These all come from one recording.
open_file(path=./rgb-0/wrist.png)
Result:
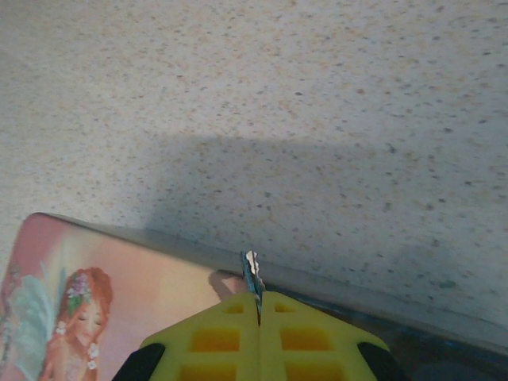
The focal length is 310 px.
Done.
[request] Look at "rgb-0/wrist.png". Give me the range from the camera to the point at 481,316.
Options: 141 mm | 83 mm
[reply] 141 mm
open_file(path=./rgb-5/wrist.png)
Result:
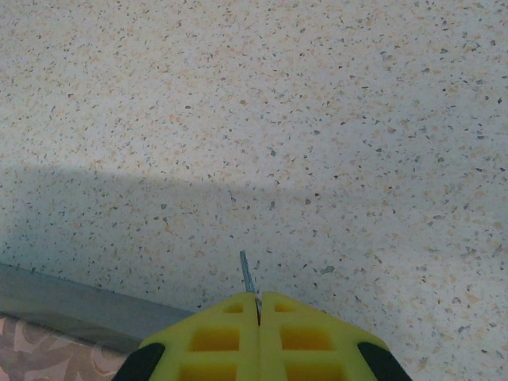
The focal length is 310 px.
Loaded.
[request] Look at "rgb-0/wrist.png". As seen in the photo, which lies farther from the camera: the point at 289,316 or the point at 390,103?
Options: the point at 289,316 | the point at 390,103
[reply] the point at 390,103
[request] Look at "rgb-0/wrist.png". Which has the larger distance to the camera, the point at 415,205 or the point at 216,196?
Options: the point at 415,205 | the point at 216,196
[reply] the point at 216,196
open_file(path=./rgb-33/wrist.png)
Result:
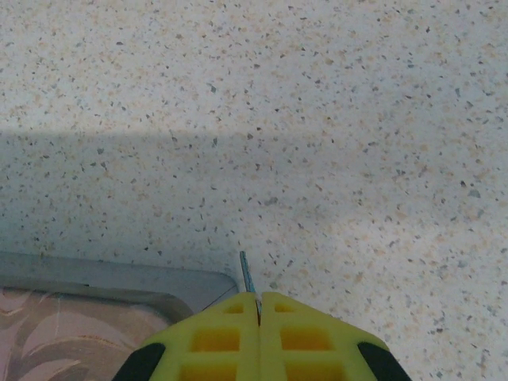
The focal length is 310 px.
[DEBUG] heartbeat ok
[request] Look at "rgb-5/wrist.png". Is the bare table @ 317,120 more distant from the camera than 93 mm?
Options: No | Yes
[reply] Yes
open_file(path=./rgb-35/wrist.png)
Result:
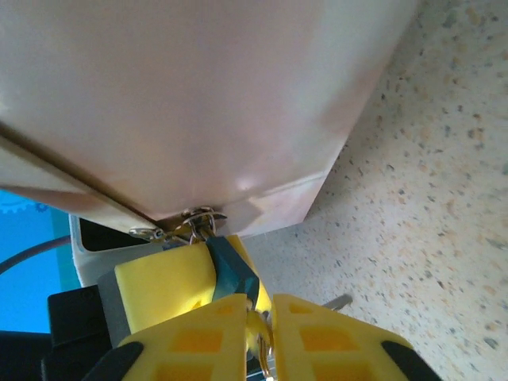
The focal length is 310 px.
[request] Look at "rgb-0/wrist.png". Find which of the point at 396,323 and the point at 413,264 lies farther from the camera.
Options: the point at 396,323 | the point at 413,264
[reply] the point at 413,264
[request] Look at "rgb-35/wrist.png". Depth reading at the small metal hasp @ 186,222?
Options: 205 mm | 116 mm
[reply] 116 mm
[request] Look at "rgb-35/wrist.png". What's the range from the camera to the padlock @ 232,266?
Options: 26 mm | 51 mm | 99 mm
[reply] 99 mm
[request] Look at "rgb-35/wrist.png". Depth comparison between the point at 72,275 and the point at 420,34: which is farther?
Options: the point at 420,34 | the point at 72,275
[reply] the point at 72,275
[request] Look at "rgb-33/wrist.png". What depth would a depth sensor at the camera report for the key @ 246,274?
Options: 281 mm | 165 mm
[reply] 165 mm
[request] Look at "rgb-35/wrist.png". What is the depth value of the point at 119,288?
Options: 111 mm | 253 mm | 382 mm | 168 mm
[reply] 111 mm
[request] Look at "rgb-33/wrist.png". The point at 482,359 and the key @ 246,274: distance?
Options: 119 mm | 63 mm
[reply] 119 mm
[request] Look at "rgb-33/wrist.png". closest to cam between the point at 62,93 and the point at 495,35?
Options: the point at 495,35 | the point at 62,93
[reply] the point at 495,35
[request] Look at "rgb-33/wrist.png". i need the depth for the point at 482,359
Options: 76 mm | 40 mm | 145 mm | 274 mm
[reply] 145 mm
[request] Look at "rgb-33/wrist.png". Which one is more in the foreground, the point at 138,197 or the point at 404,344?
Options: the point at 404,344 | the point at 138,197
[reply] the point at 404,344
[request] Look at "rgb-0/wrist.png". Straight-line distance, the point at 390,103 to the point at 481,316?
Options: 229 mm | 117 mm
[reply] 117 mm
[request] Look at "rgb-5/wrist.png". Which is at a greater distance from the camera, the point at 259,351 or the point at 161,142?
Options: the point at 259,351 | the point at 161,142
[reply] the point at 161,142
